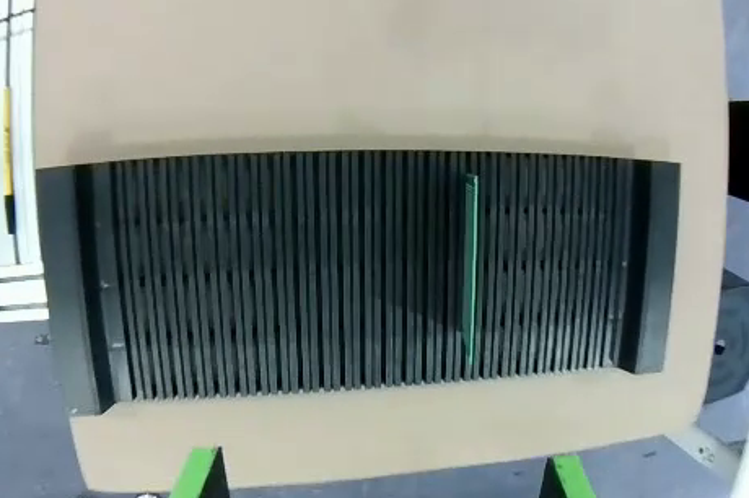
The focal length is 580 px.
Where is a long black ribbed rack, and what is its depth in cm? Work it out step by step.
Position in the image: (262, 279)
Endpoints: (374, 151), (390, 386)
Apparent span = sqrt((390 - 374)^2 + (386 - 151)^2) = 236 px
Real span ≈ 17.7 cm
Depth = focal length * real span / apparent span = 580 * 17.7 / 236 = 43.5 cm
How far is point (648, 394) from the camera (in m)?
0.521
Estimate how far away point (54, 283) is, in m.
0.361
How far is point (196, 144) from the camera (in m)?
0.398
